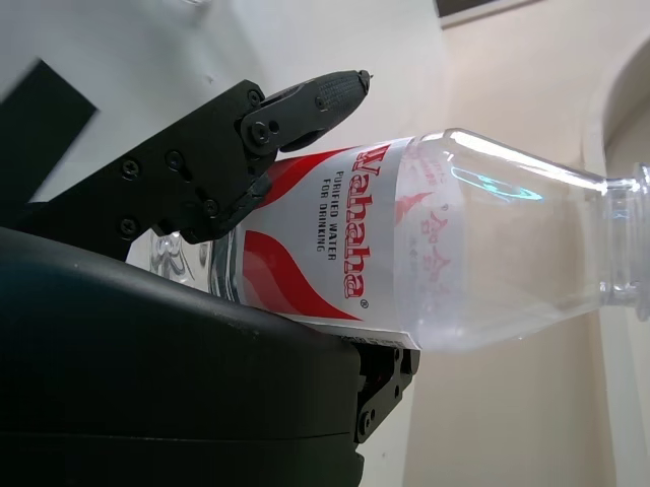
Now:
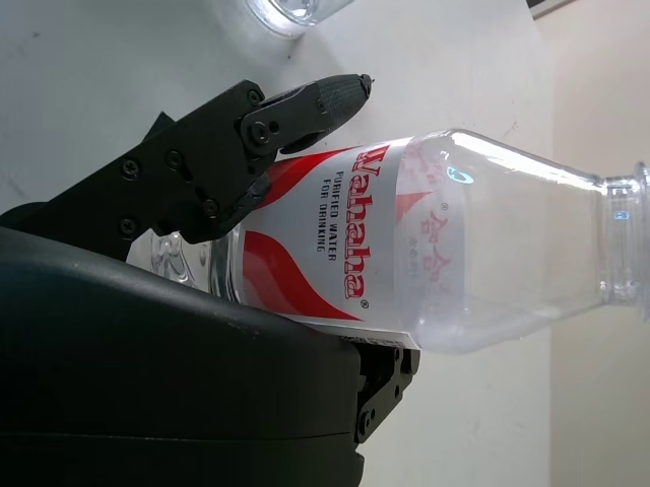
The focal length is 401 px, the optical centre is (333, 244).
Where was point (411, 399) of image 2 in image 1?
hidden
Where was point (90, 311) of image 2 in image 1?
on the gripper
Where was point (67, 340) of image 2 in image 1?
on the gripper
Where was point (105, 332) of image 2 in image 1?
on the gripper
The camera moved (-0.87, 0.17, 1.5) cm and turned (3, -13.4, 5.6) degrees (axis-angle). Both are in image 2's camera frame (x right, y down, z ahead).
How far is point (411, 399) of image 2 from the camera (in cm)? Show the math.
Match in image 1: hidden, so can't triangulate
Depth ≈ 29.6 cm
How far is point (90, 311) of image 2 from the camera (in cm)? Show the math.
Match in image 1: it moves with the camera, so can't triangulate
Depth ≈ 5.0 cm
